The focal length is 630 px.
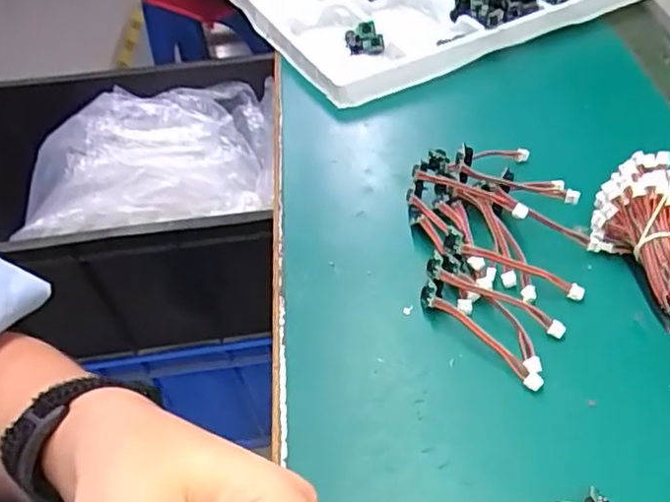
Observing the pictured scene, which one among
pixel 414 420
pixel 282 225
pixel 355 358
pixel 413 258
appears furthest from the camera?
pixel 282 225

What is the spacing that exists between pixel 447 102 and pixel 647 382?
0.968ft

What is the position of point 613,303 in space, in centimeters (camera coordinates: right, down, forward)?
(16.2, 3.0, 34.5)

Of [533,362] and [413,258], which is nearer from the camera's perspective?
[533,362]

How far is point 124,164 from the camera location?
923 millimetres

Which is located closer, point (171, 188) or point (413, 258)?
point (413, 258)

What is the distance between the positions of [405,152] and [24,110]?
2.702ft

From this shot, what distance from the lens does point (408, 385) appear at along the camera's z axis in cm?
31.8

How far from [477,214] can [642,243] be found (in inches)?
3.97

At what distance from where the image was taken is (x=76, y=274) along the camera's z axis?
2.769ft

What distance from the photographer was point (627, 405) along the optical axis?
0.30m

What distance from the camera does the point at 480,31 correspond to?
1.809ft

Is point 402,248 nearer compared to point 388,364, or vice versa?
point 388,364

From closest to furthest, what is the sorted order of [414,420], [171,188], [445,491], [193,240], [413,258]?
[445,491] → [414,420] → [413,258] → [193,240] → [171,188]

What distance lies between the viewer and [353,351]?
0.34 meters

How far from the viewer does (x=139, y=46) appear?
2.42 metres

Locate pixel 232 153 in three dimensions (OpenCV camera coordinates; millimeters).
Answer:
(-144, -137, 983)

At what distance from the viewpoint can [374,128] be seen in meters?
0.50

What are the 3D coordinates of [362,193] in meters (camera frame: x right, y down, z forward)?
(0.021, -0.037, 0.441)

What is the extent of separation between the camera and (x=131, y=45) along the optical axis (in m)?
2.40

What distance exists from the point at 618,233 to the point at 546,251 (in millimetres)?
45

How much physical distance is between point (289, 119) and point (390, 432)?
29.9 centimetres

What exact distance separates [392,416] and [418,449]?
2.3 centimetres
